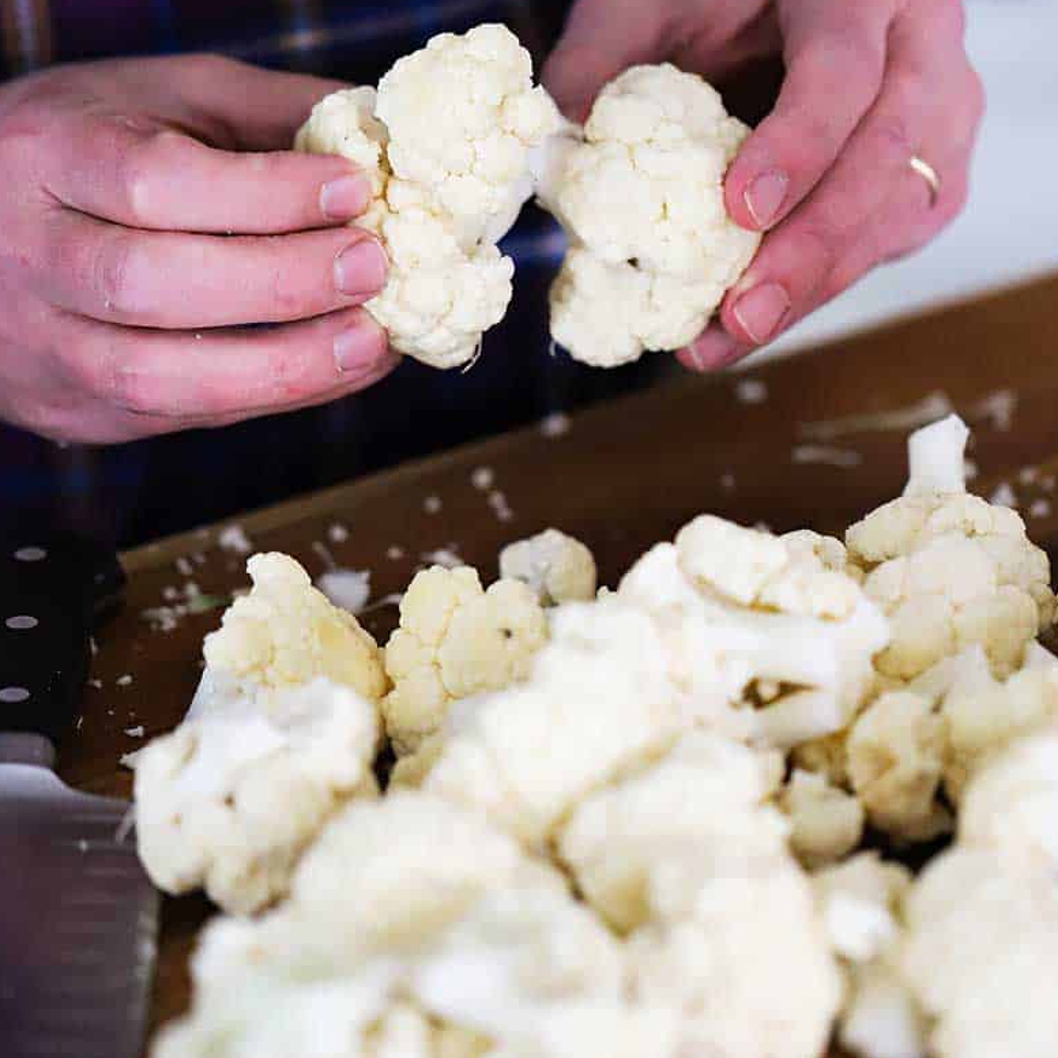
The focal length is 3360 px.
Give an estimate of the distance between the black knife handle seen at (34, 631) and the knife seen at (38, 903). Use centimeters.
12.1
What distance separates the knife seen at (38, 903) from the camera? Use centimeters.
89.9
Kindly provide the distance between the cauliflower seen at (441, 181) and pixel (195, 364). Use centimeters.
8.8
